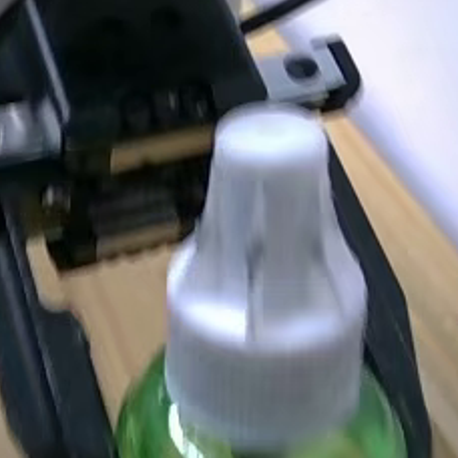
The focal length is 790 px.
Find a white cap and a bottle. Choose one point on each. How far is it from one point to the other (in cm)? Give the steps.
White cap: at (266, 290), depth ≈ 9.4 cm
Bottle: at (270, 416), depth ≈ 10.3 cm
Gap across the image ≈ 1.7 cm
Depth gap = 10.3 - 9.4 = 0.9 cm
Distance = √(gap across the image² + depth gap²) = √(1.7² + 0.9²) = 1.9 cm
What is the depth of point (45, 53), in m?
0.138
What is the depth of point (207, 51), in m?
0.143
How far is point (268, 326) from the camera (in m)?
0.096
